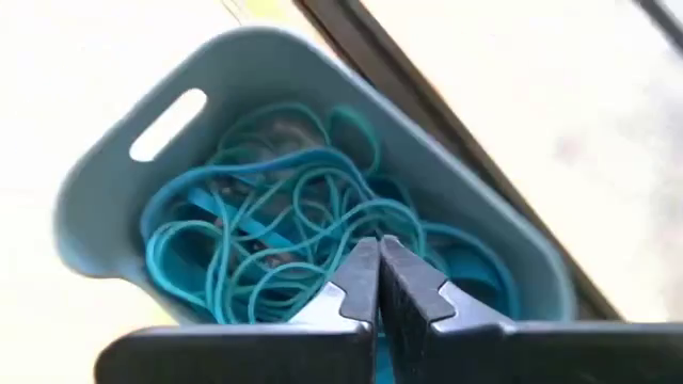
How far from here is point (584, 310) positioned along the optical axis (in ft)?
0.547

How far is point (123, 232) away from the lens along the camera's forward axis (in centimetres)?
12.3

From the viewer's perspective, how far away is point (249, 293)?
0.428 ft

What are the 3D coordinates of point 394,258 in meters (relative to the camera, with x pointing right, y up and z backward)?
(0.011, -0.017, -0.086)

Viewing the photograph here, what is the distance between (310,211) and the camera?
142 mm

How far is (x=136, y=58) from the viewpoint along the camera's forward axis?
6.84 inches

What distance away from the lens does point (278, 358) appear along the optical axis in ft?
0.114

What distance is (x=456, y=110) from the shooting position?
181mm

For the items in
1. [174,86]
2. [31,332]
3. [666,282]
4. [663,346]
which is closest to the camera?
[663,346]

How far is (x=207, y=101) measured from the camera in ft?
0.413

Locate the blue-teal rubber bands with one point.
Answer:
[289, 228]

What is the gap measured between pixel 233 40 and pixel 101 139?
5.1 cm

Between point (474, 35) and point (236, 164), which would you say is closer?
point (236, 164)

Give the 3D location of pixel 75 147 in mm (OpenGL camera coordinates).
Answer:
(-132, 21, -166)

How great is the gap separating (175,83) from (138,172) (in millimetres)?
35

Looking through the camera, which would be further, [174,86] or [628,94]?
[628,94]

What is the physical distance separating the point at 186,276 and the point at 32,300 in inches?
3.48

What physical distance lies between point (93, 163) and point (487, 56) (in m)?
0.186
